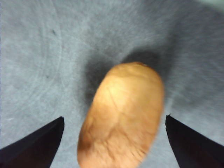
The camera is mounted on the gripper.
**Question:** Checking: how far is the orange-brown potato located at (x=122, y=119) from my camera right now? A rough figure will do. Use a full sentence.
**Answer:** The orange-brown potato located at (x=122, y=119) lies at roughly 4 inches from the camera.

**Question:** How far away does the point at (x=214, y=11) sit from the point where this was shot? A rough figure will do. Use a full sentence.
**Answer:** From where the picture was taken, the point at (x=214, y=11) is about 5 inches away.

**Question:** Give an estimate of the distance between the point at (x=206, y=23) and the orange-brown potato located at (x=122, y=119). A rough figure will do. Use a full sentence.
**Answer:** The 3D distance between the point at (x=206, y=23) and the orange-brown potato located at (x=122, y=119) comes to 4 inches.

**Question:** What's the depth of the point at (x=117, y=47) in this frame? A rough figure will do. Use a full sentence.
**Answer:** In this image, the depth of the point at (x=117, y=47) is roughly 5 inches.

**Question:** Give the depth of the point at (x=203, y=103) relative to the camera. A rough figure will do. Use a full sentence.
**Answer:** Seen from the camera, the point at (x=203, y=103) lies at a depth of 5 inches.

